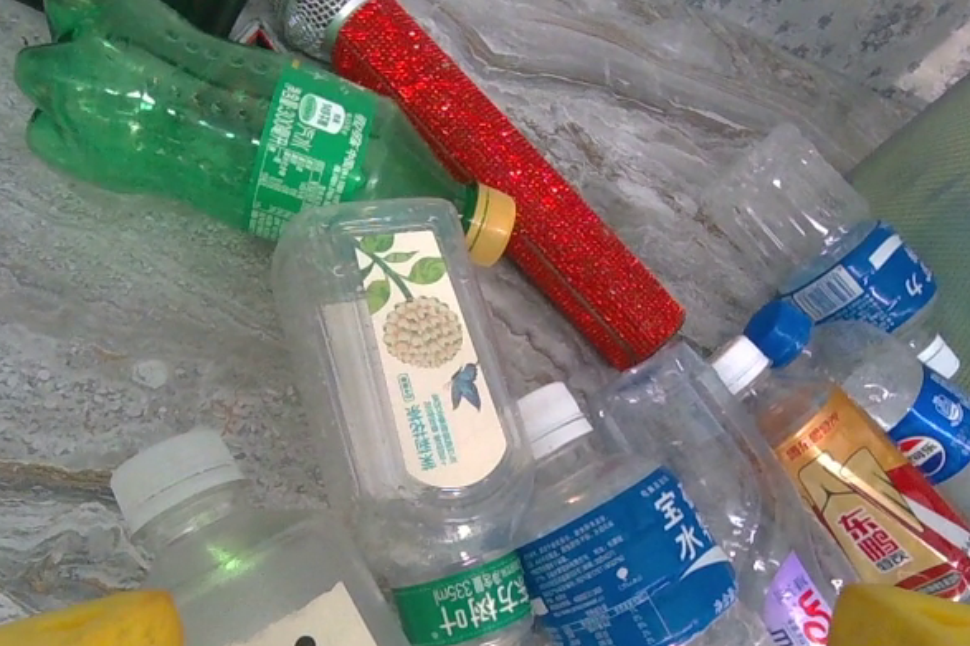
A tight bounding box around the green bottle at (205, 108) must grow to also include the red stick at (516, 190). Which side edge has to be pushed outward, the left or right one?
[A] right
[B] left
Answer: A
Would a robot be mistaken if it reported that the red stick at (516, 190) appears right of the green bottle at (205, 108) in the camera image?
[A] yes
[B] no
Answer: B
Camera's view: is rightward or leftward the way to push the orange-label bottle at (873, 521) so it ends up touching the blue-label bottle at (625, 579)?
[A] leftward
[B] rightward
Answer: A
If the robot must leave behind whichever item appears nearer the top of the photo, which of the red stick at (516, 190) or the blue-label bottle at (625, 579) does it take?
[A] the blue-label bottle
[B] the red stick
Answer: A
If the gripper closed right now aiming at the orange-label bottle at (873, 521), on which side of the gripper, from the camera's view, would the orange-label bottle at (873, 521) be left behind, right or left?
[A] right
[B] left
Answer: A
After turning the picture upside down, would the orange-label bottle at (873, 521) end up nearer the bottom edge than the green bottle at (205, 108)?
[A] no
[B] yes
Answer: A
